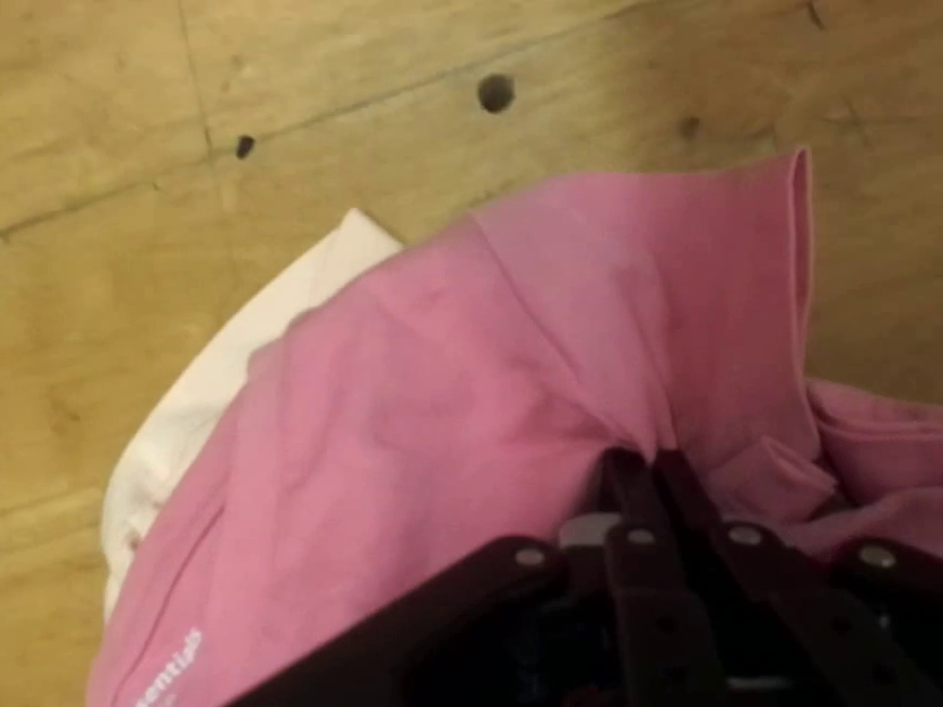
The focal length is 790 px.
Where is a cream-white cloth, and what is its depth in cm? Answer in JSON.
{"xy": [357, 245], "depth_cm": 20.4}
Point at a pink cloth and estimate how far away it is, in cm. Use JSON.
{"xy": [584, 328], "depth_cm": 16.4}
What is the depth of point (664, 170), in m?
0.189
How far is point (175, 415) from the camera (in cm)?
20.8
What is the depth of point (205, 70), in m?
0.218
